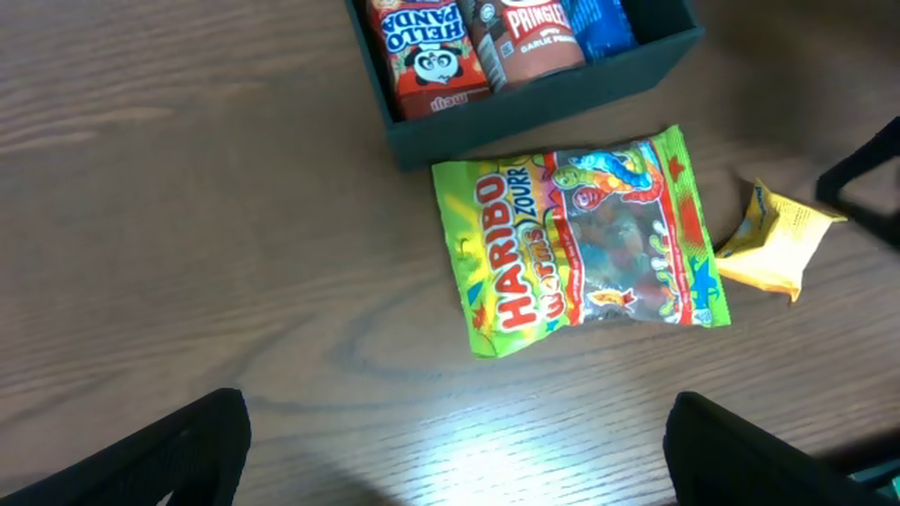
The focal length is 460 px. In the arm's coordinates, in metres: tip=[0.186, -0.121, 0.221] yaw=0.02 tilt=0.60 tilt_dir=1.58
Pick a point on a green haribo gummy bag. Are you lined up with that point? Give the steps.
Green haribo gummy bag: at (584, 239)
Going straight down, the gripper lands at: (450, 347)
Gap right in the picture ≈ 0.087 m
Gap up in the picture ≈ 0.072 m
Picture right, in the arm's axes = (cos(yaw), sin(yaw)) = (cos(0.02), sin(0.02)) = (1.000, 0.020)
Picture up, in the arm's axes = (-sin(yaw), cos(yaw)) = (-0.020, 1.000)
Move = gap right × picture right + gap up × picture up = 0.087 × (1.000, 0.020) + 0.072 × (-0.020, 1.000) = (0.086, 0.074) m
Goal = tip + move = (0.186, -0.121) + (0.086, 0.074) = (0.272, -0.047) m
Distance to move = √(0.086² + 0.074²) = 0.113 m
Lined up (within 0.02 m)? 0.113 ≥ 0.02, so no
